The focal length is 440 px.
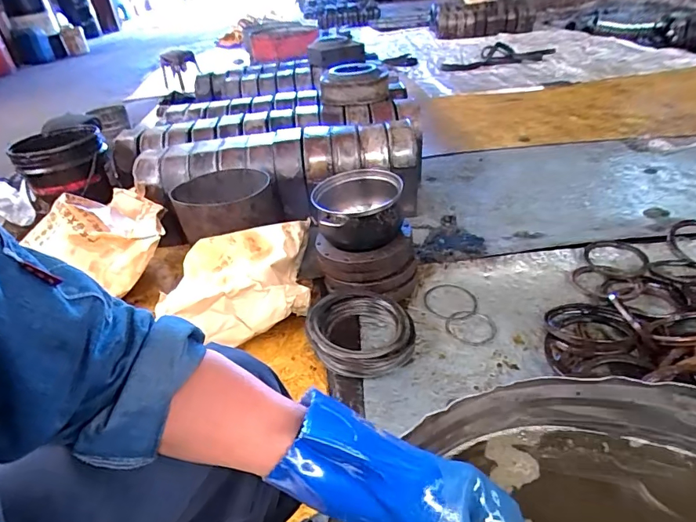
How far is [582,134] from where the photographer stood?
2319 millimetres

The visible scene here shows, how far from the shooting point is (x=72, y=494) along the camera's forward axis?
349 mm

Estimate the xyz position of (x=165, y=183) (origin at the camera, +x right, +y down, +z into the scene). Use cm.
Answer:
(-59.5, -25.2, 144.2)

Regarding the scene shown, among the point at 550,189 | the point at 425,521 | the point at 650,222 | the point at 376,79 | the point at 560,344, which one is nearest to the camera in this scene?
the point at 425,521

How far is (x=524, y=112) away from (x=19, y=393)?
2.740 meters

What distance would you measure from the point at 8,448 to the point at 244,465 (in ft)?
0.492

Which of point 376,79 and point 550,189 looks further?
point 376,79

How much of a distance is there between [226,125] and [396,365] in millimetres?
1265

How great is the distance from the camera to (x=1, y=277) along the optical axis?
9.48 inches

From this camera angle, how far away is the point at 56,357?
0.863ft

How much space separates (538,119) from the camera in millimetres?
2390

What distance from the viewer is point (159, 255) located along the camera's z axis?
1443 millimetres

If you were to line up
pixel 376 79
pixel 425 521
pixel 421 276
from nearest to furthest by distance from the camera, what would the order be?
pixel 425 521
pixel 421 276
pixel 376 79

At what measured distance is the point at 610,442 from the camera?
49.5cm

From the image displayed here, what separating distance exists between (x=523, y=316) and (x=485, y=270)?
0.157 meters

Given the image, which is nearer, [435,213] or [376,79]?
[435,213]

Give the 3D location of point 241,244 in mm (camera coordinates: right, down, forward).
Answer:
(-264, -42, 1096)

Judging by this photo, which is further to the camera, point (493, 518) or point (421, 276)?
point (421, 276)

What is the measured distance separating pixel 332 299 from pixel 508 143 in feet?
5.111

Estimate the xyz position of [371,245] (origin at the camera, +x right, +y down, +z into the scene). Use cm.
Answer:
(5.7, -3.6, 105.4)

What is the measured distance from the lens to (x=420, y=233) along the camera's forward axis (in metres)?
1.420

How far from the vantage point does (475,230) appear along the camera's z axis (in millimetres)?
1357

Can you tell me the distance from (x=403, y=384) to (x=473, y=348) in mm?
193
